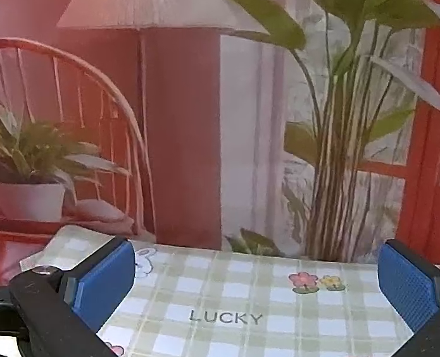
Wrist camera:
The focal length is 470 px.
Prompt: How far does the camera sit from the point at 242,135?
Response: I'd say 66.9 centimeters.

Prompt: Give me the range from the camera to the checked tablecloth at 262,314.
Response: About 60.2 centimeters from the camera.

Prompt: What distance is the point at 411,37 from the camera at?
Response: 57.2 centimeters or so.

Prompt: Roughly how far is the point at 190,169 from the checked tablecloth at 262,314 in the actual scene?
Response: It's about 24.1 centimeters.

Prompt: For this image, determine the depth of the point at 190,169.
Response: 71.0 centimeters.

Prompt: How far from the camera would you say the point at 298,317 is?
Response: 59.6 centimeters, roughly.

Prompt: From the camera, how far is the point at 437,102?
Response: About 60.8 centimeters.

